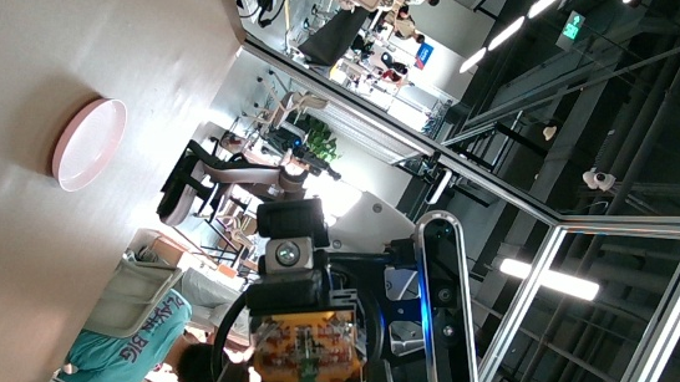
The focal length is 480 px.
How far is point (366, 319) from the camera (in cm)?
27.0
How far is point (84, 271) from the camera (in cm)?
123.3
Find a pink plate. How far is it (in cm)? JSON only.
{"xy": [91, 137], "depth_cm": 86.3}
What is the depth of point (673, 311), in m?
0.938
